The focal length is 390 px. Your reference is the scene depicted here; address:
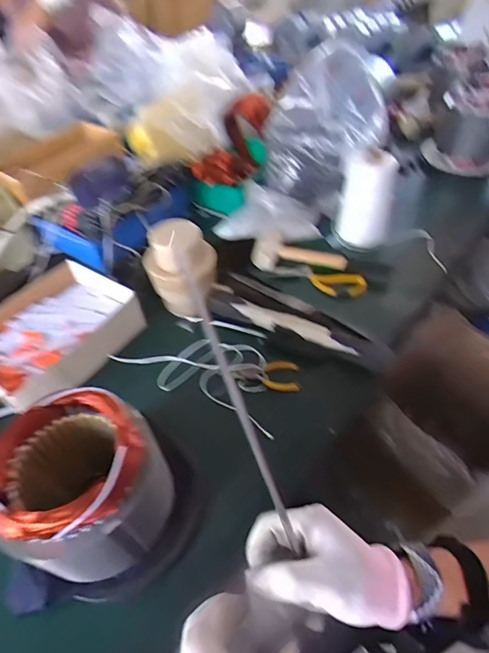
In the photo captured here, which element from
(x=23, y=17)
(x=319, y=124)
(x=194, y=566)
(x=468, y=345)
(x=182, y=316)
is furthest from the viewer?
(x=23, y=17)

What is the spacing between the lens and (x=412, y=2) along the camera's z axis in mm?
2002

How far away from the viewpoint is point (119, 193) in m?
0.756

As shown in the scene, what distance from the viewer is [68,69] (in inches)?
53.31

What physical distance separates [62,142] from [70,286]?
52.7 centimetres

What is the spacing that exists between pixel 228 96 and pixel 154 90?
0.636 feet

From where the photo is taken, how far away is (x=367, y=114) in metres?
0.781

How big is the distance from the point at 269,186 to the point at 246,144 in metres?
0.279

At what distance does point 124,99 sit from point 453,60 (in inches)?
39.54

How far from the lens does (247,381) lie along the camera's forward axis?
23.52 inches

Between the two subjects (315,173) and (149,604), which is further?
(315,173)

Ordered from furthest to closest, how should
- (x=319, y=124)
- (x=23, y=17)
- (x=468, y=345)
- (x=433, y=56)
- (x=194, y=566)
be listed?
(x=23, y=17), (x=433, y=56), (x=468, y=345), (x=319, y=124), (x=194, y=566)

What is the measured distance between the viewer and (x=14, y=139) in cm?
117.3

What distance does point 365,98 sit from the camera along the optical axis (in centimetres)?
77.4

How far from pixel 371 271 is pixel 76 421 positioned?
0.640 m

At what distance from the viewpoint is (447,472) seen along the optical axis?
32.92 inches

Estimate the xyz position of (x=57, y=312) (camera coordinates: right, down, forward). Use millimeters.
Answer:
(-321, -23, 664)

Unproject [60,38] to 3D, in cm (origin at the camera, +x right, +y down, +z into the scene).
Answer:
(-77.5, -120.8, 163.0)

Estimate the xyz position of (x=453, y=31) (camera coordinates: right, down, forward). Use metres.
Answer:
(0.889, -1.253, 1.649)

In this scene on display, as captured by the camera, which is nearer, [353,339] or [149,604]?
[149,604]

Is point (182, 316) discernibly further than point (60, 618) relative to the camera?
Yes

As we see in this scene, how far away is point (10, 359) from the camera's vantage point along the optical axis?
1.929 feet

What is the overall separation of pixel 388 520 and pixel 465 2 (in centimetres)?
195.3
